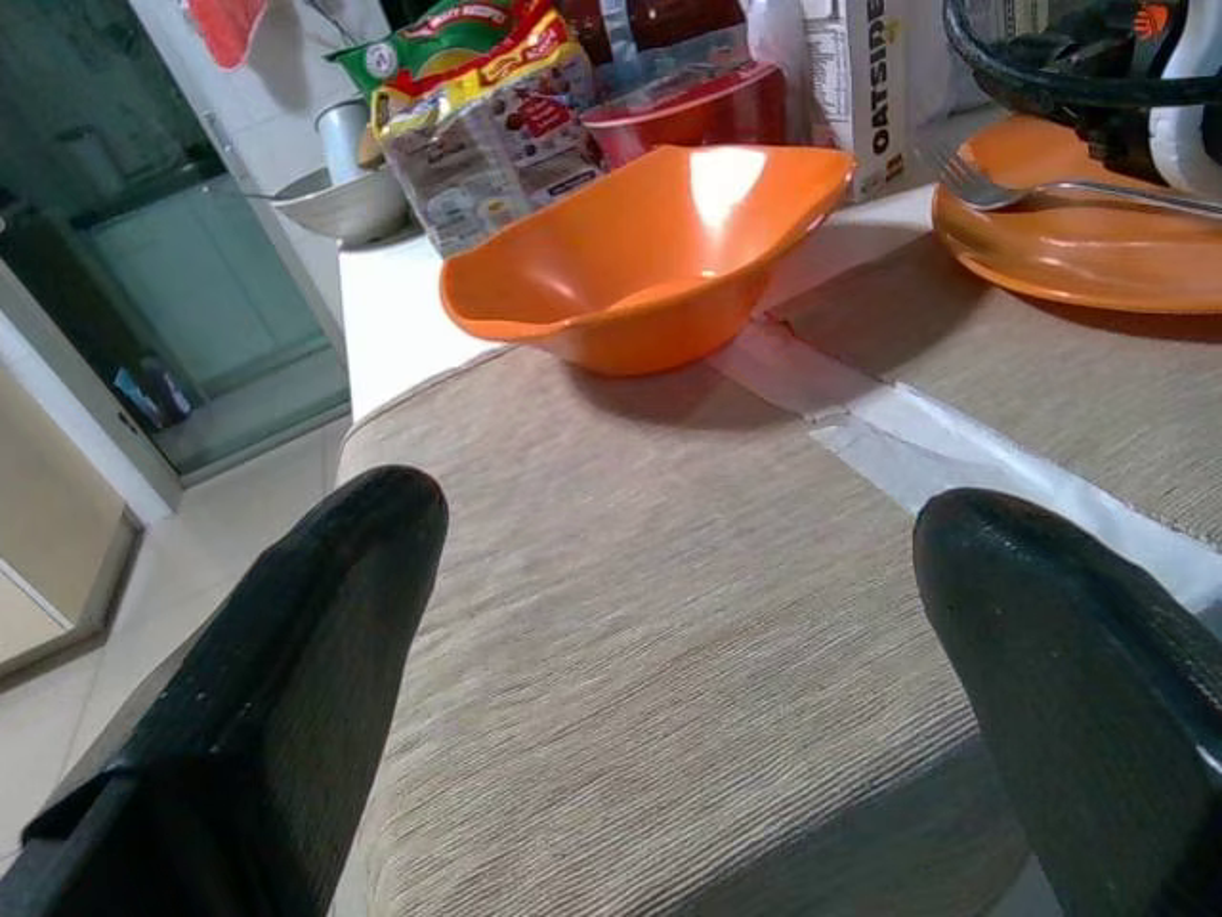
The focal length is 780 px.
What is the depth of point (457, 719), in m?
0.23
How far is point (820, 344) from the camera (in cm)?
34.2
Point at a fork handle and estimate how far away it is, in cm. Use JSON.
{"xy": [1117, 191], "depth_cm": 34.3}
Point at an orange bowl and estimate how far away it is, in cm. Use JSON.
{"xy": [631, 277], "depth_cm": 43.4}
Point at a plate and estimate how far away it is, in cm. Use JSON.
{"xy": [1079, 249], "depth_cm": 32.5}
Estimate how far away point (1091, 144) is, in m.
0.29
